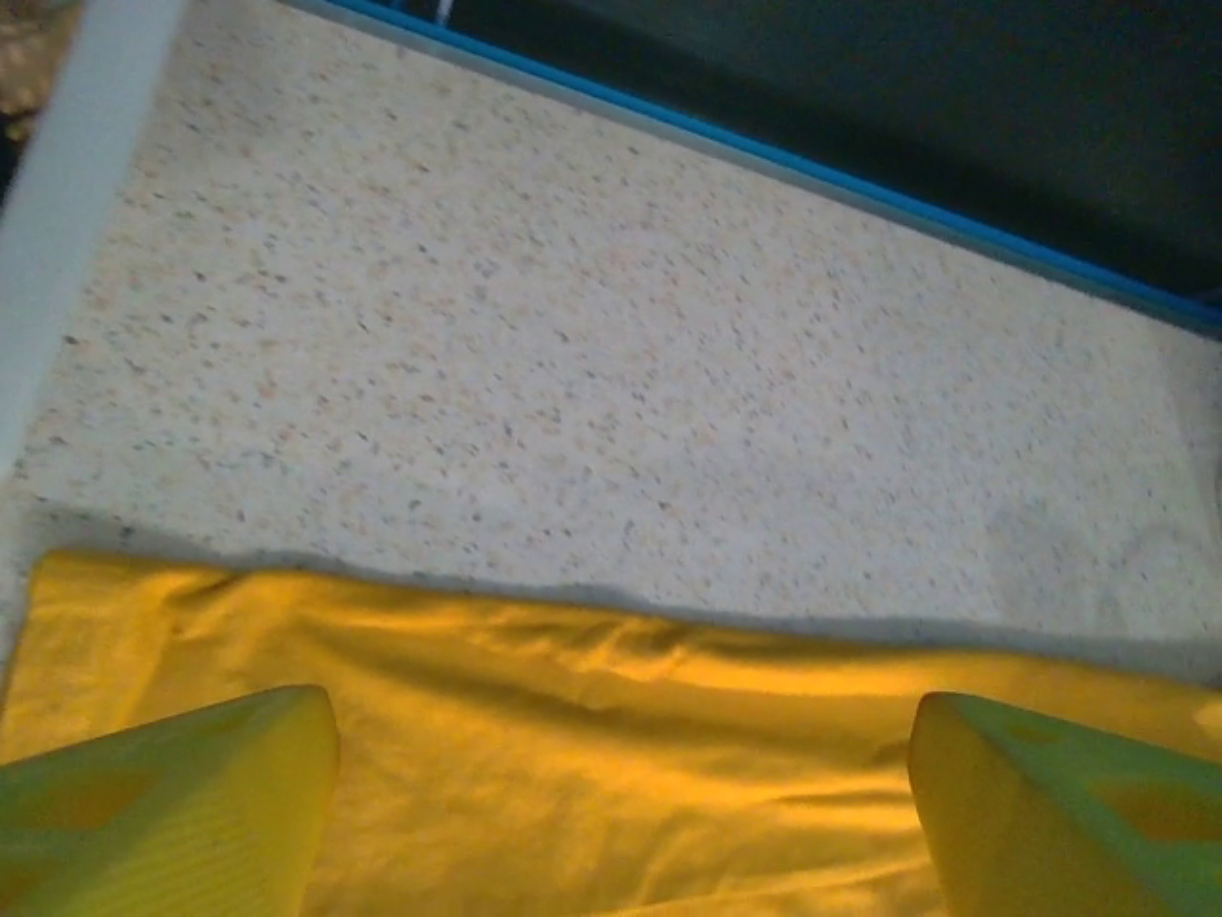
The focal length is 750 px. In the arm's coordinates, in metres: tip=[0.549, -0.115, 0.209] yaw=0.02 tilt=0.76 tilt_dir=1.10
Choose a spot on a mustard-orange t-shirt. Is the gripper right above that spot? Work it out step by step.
Mustard-orange t-shirt: at (575, 698)
Where the gripper would land: (406, 642)
Error right in the picture ≈ 0.064 m
Error up in the picture ≈ -0.022 m
Picture right, in the arm's axes = (cos(yaw), sin(yaw)) = (cos(0.02), sin(0.02)) = (1.000, 0.020)
Picture up, in the arm's axes = (-sin(yaw), cos(yaw)) = (-0.020, 1.000)
Move = error right × picture right + error up × picture up = 0.064 × (1.000, 0.020) + (-0.022) × (-0.020, 1.000) = (0.064, -0.021) m
Target = tip + move = (0.549, -0.115) + (0.064, -0.021) = (0.613, -0.136) m
Length of the move = √(0.064² + (-0.021)²) = 0.067 m
Lined up (within 0.02 m)? 0.067 ≥ 0.02, so no
